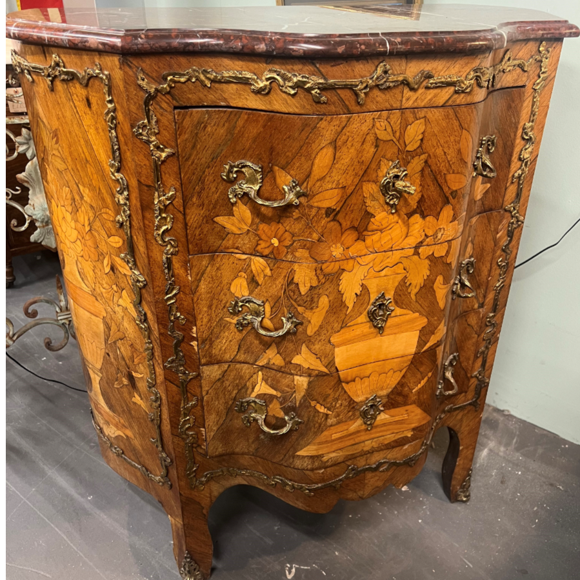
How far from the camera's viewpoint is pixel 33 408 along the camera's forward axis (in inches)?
82.1

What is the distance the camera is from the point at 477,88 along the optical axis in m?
0.97

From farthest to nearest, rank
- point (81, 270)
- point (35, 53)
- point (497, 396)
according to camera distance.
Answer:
point (497, 396)
point (81, 270)
point (35, 53)

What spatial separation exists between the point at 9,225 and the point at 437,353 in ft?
7.20

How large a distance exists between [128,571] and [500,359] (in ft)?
4.59

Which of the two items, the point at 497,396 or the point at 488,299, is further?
the point at 497,396

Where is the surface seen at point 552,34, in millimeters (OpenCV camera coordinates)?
(532, -517, 1124)

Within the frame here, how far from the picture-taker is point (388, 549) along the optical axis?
1555 mm

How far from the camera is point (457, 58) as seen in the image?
36.5 inches

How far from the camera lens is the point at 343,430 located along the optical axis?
1.24 m

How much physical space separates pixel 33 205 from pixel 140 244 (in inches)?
31.8

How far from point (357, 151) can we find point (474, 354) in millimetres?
765

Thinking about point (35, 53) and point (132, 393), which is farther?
point (132, 393)

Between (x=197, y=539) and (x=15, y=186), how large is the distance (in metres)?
1.92

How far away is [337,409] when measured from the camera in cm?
120

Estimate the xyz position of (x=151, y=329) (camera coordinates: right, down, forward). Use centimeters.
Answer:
(-28, 8, 112)

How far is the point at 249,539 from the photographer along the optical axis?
159 centimetres

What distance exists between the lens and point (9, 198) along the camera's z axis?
1963 mm

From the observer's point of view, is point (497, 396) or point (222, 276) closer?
point (222, 276)

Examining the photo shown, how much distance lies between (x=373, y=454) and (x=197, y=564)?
57 cm

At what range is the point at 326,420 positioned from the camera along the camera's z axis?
1207 millimetres

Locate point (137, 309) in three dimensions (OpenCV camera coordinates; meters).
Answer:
(-0.31, 0.04, 1.11)

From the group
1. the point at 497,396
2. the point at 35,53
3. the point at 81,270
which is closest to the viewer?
the point at 35,53
